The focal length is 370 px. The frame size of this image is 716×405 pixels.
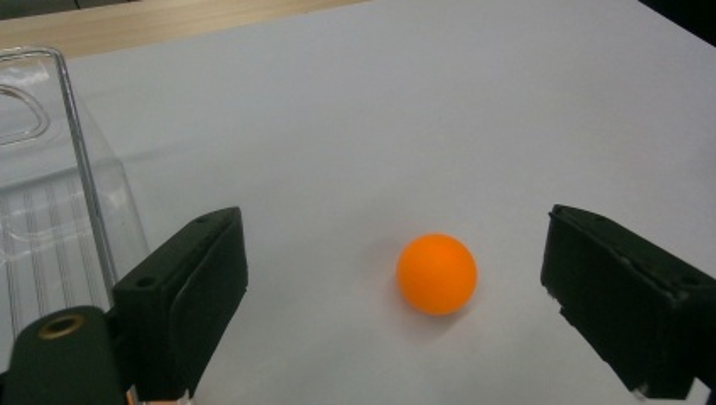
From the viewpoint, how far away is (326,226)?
0.710 ft

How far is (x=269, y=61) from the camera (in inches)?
11.44

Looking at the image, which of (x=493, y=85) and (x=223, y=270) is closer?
(x=223, y=270)

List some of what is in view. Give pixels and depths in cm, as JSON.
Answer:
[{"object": "ball", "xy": [436, 274], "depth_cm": 17.2}, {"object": "white counter", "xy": [471, 102], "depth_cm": 29.8}]

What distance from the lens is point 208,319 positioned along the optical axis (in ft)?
0.250

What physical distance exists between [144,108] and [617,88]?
0.399 m

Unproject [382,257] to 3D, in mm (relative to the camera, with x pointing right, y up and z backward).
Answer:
(14, -31, -210)

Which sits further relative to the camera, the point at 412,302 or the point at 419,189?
the point at 419,189

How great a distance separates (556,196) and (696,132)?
0.590ft

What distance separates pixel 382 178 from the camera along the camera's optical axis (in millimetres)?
242

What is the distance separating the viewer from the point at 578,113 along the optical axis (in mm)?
309

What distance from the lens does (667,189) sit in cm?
27.4

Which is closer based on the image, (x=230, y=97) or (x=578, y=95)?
(x=230, y=97)

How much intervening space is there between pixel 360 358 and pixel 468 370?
55mm

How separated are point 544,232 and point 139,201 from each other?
0.248 meters

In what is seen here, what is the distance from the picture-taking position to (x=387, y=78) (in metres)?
0.300

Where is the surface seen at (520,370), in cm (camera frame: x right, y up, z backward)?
(8.3, -8.6, -18.6)

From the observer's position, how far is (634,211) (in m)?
0.256
